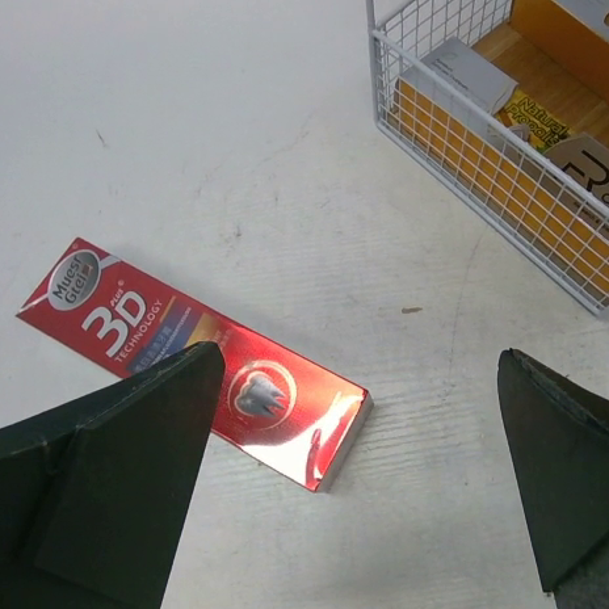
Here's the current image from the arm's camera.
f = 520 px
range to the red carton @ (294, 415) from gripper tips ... 0.12 m
